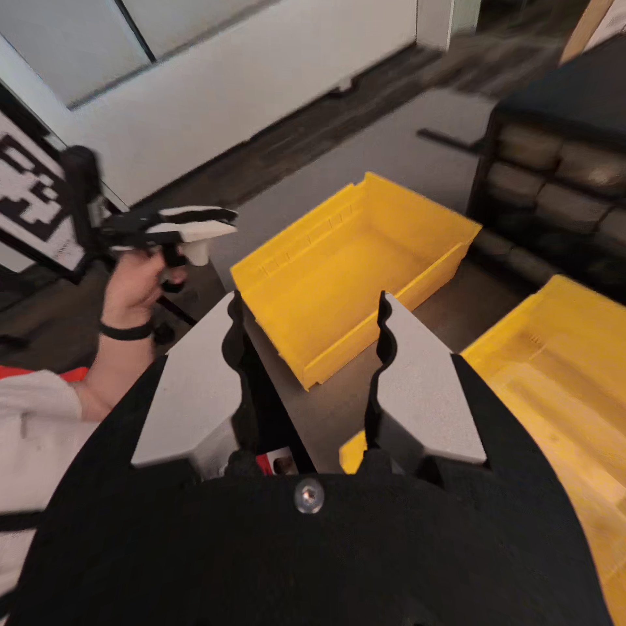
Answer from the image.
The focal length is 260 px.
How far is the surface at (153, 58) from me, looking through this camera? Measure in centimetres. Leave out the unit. 195
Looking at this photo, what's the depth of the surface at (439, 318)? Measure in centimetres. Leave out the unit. 38
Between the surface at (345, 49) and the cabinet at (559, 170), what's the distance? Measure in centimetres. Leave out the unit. 322
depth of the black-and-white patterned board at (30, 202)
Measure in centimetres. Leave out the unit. 54
